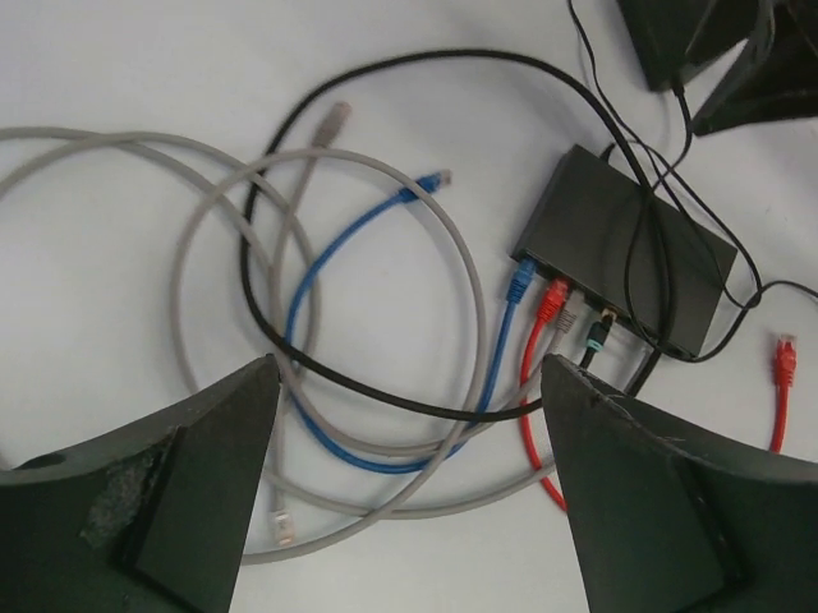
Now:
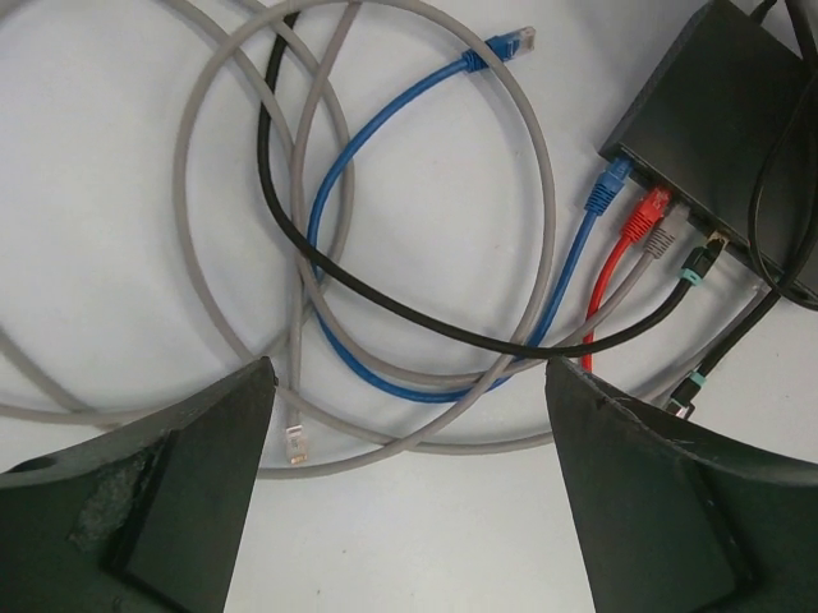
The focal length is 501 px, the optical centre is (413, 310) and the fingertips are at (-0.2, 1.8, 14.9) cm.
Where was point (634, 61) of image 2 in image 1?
[524, 192]
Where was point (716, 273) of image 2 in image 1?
[613, 341]
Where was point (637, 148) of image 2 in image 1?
[538, 251]
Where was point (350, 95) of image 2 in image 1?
[314, 225]
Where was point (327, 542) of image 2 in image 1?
out of view
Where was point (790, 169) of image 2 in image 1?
[649, 258]
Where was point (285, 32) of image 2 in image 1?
[259, 181]
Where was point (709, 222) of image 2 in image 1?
[600, 302]
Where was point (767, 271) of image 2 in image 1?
[647, 335]
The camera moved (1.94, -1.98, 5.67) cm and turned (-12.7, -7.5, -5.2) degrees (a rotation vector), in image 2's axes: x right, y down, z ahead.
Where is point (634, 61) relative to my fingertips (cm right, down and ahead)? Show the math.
Match in image 1: (524, 192)
Lens distortion: small, but the shift is too small to rely on once the turn is undone
Depth ≈ 29.3 cm
Right of the camera ≈ 13.1 cm
Down from the camera ≈ -14.7 cm
From the fingertips = (right, down, depth) - fingertips = (13.1, -14.7, 29.3) - (-0.2, 1.8, 14.9) = (13.3, -16.5, 14.4) cm
Is that point where the fingertips would close? no
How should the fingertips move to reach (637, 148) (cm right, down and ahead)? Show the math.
Match in image 1: (538, 251)
Lens distortion: small
Without the rotation = (538, 251) rotated by (12.7, 7.5, 5.2) degrees = (630, 144)
Shift in x = 630 - 637 = -7 px, too small to triangulate
Depth ≈ 27.1 cm
Right of the camera = (x - centre x) · depth / focal length = (637 - 413) · 27.1 / 501 = 12.1 cm
Down from the camera = (y - centre y) · depth / focal length = (148 - 310) · 27.1 / 501 = -8.8 cm
From the fingertips = (right, down, depth) - fingertips = (12.1, -8.8, 27.1) - (-0.2, 1.8, 14.9) = (12.3, -10.6, 12.2) cm
Is that point where the fingertips would close? no
